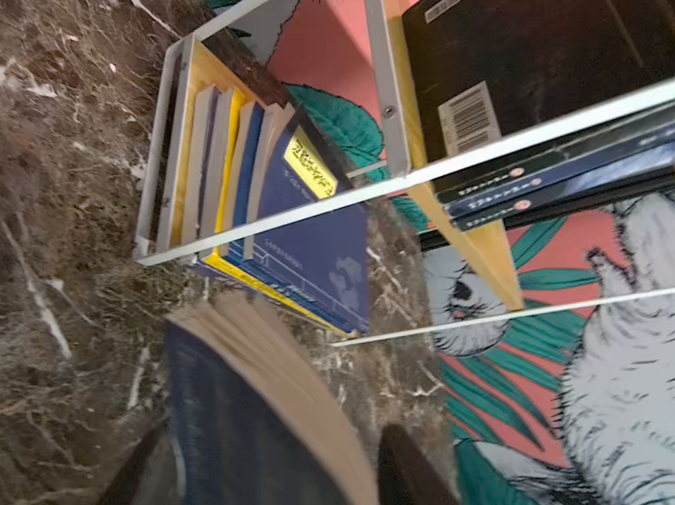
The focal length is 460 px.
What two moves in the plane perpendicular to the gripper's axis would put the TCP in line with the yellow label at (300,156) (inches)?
Move 1.2 inches right and 2.5 inches down.
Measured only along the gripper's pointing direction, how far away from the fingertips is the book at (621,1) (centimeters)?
Looks like 17.1 centimeters.
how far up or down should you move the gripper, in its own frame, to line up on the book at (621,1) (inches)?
You'd move 2.5 inches up.
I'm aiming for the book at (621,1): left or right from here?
Right, judging by the image.
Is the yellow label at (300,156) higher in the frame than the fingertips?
Yes.
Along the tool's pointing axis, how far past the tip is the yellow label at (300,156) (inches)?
Around 11.6 inches forward.
